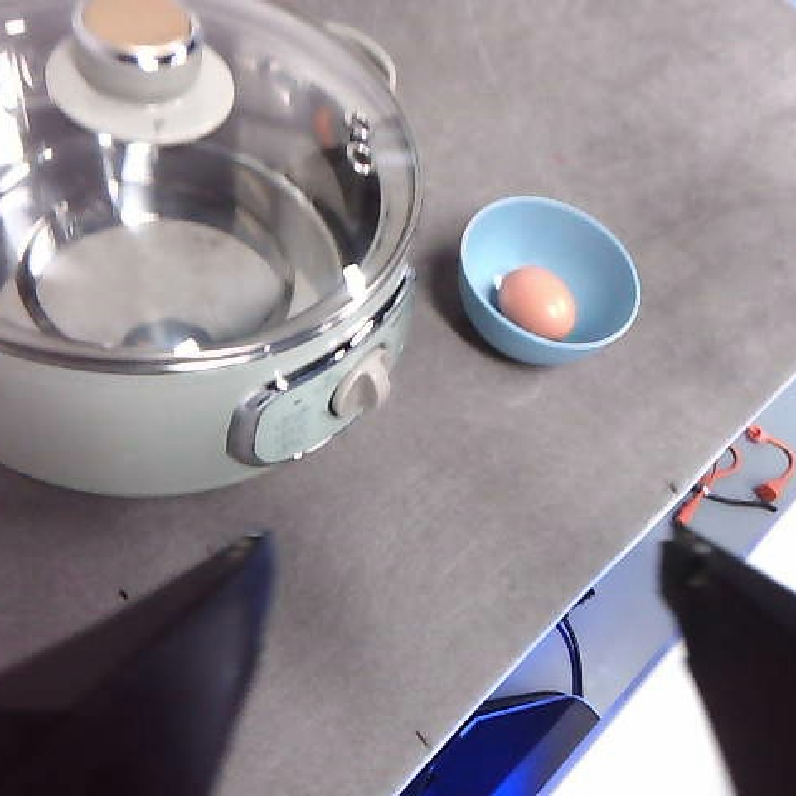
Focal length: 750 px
Q: If the photo were rotated 90 degrees clockwise, would the egg @ column 534, row 299 appear below or above the lid?
A: below
Q: Would choosing the egg @ column 534, row 299 be an error if the request was for whichever of the egg @ column 534, row 299 and the lid is further right in the image?
A: no
